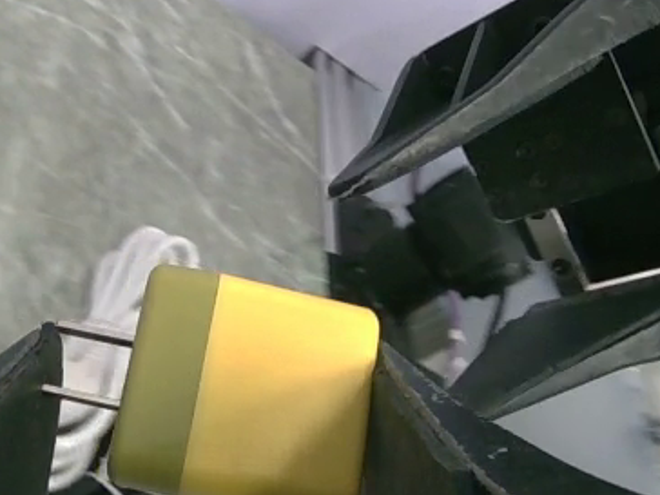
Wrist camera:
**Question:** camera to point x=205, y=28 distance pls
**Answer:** That's 61.2 centimetres.

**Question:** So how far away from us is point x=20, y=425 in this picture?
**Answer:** Somewhere near 10.9 centimetres.

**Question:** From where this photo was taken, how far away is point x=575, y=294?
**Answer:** It's 23.3 centimetres away.

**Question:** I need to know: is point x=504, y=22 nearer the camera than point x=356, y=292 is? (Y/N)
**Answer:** Y

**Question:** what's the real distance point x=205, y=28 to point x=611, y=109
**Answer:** That's roughly 47.3 centimetres.

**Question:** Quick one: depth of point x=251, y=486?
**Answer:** Depth: 11.9 centimetres.

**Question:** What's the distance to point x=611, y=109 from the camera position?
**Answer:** That's 20.4 centimetres.

